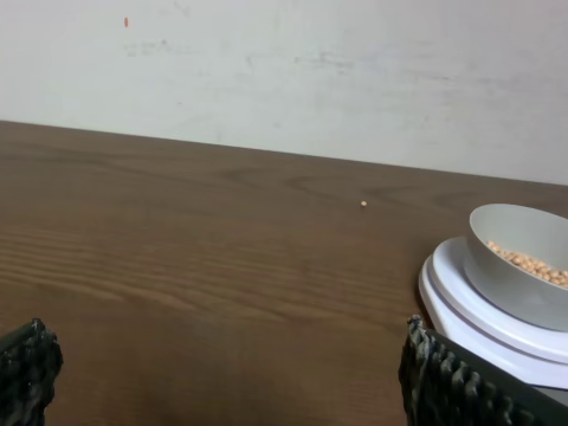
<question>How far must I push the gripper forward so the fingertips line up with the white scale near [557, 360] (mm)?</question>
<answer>Roughly 129 millimetres.</answer>
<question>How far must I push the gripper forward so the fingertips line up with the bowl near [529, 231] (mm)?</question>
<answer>Roughly 231 millimetres.</answer>
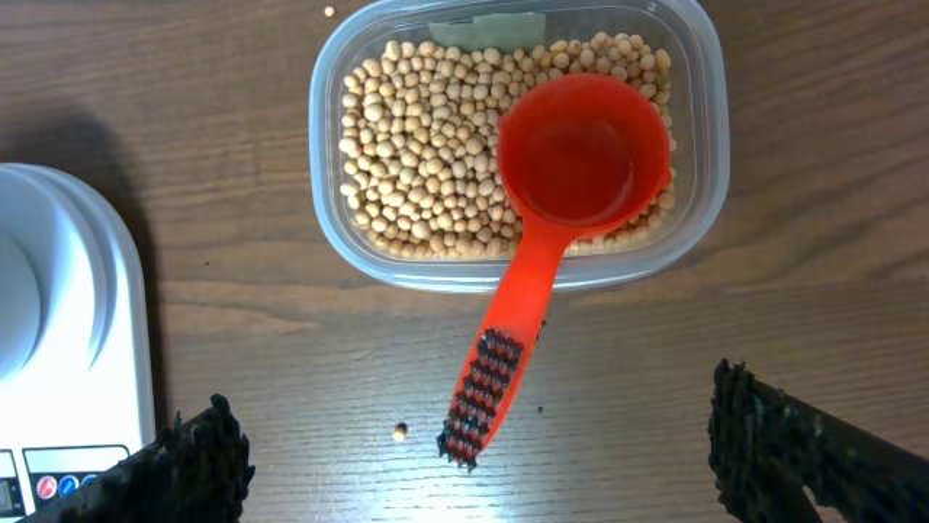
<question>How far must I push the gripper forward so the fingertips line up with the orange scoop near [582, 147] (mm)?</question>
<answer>Roughly 121 millimetres.</answer>
